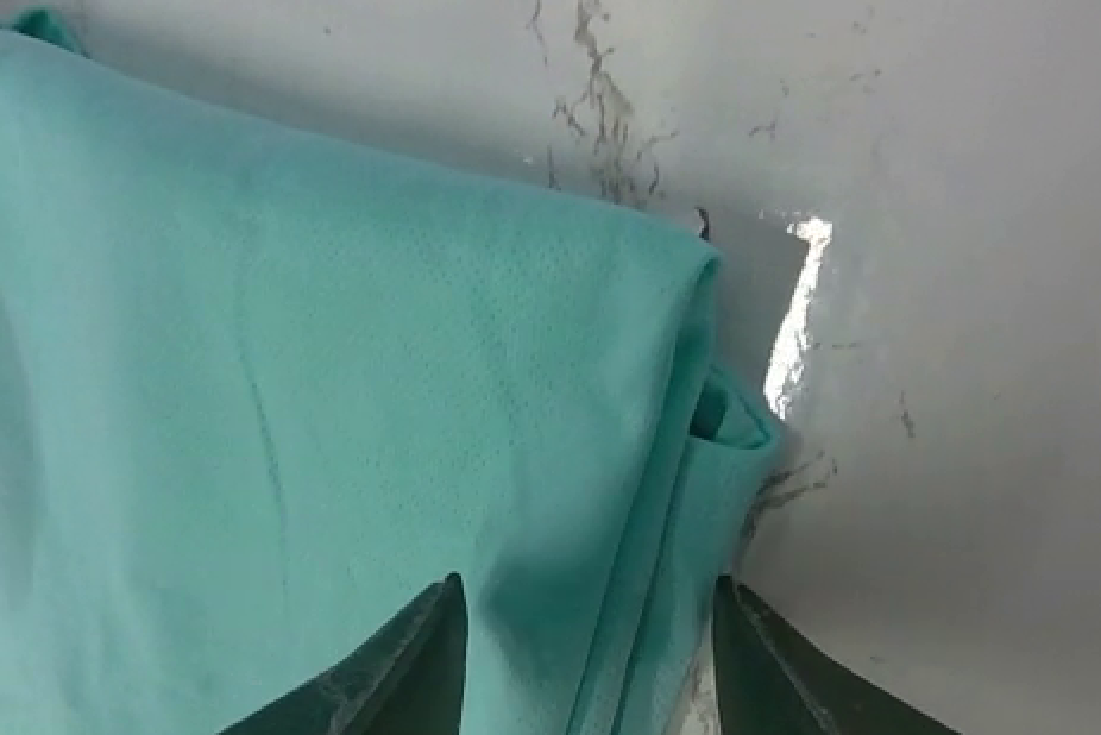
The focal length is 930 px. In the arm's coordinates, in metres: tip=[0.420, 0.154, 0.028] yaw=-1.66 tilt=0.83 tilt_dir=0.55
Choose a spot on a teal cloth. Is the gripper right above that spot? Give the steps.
Teal cloth: pixel (241, 379)
Where the gripper would land: (591, 605)
Offset right in the image ≈ -0.076 m
Offset up in the image ≈ 0.032 m
Image right, in the arm's axes = (cos(yaw), sin(yaw)) = (cos(-1.66), sin(-1.66)) = (-0.089, -0.996)
Image up, in the arm's axes = (-sin(yaw), cos(yaw)) = (0.996, -0.089)
Move = offset right × image right + offset up × image up = -0.076 × (-0.089, -0.996) + 0.032 × (0.996, -0.089) = (0.039, 0.073) m
New position = tip + move = (0.420, 0.154) + (0.039, 0.073) = (0.459, 0.227) m
Distance to move = √(0.039² + 0.073²) = 0.083 m
Lined up (within 0.02 m)? 0.083 ≥ 0.02, so no
